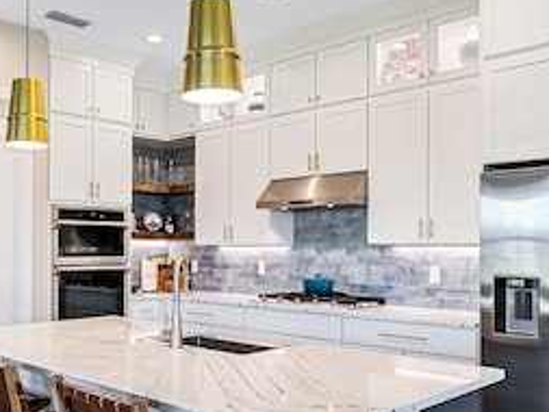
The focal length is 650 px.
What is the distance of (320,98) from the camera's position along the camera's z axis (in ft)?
16.1

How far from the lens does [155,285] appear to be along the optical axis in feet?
18.9

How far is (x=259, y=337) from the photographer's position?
4.72m

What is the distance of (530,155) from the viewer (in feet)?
11.8

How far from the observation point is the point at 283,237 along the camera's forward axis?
527cm

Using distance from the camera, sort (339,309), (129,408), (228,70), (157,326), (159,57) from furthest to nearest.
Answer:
(159,57) > (339,309) > (157,326) > (228,70) > (129,408)

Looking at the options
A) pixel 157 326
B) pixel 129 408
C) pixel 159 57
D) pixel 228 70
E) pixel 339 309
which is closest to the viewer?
pixel 129 408

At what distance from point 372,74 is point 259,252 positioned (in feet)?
5.95

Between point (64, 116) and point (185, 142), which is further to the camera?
point (185, 142)

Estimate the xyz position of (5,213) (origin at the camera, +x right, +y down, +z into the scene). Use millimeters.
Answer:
(-2001, 54, 4601)

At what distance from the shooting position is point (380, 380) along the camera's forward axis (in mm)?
2057

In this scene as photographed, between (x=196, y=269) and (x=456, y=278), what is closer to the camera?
(x=456, y=278)

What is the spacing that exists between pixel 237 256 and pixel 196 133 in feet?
3.78

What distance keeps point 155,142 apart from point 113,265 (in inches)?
55.3

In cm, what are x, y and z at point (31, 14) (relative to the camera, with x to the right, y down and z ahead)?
(-171, -134, 444)

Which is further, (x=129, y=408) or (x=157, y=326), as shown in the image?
(x=157, y=326)

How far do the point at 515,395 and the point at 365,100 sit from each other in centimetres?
215

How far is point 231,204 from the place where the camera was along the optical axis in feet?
17.7

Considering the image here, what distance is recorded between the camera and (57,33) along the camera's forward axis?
189 inches

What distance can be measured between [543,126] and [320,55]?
72.6 inches

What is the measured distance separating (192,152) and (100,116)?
1.22 m

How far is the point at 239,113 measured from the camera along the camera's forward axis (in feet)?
17.7

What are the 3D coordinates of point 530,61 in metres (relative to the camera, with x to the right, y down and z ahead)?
(1.30, -0.74, 3.65)
